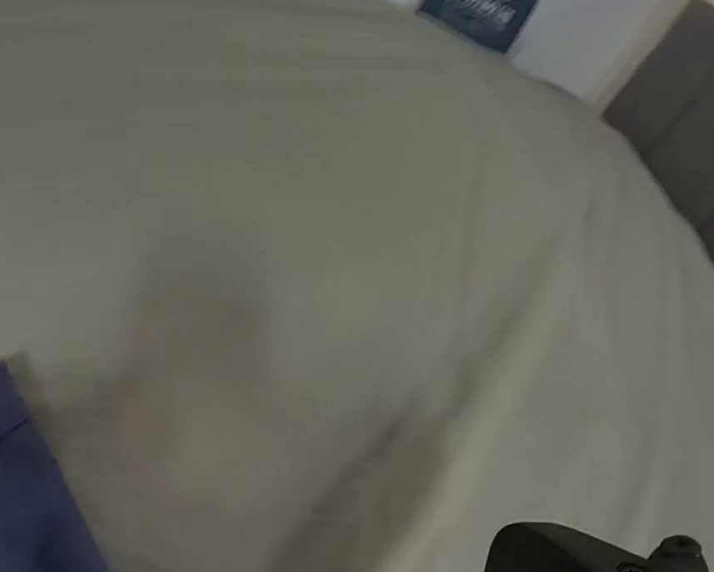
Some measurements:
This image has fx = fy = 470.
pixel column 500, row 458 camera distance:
18 cm
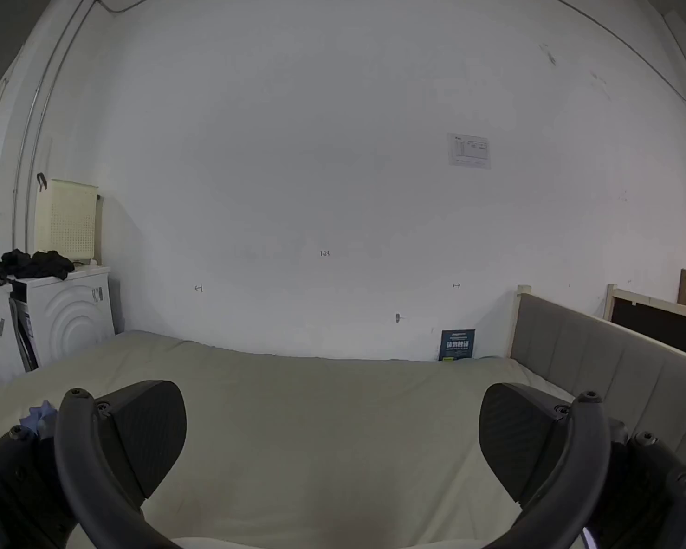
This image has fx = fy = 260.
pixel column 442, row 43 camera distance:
101 cm
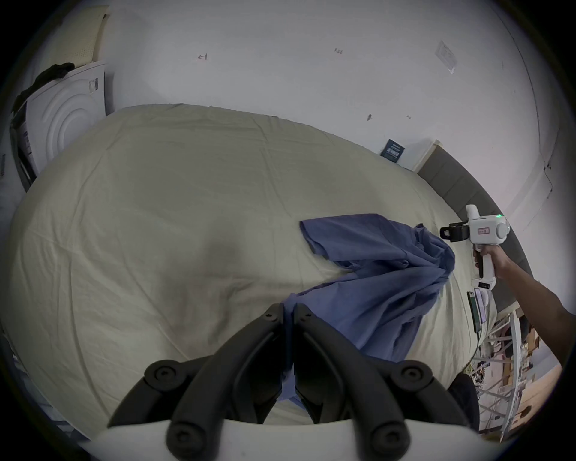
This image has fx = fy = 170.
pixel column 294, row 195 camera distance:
34 cm
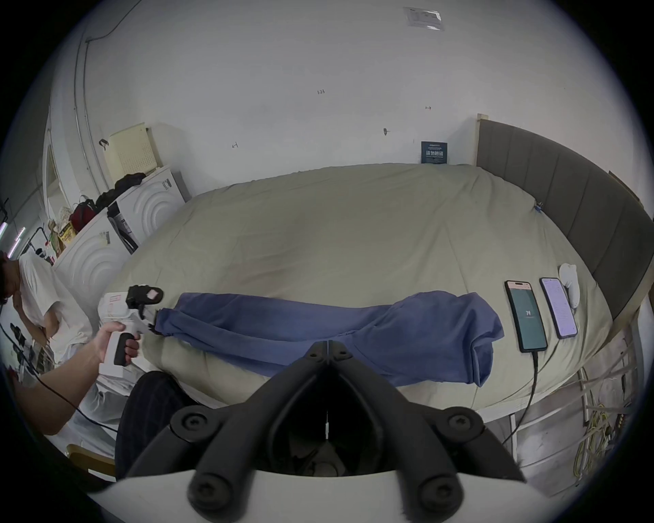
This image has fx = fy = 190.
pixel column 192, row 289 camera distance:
45 cm
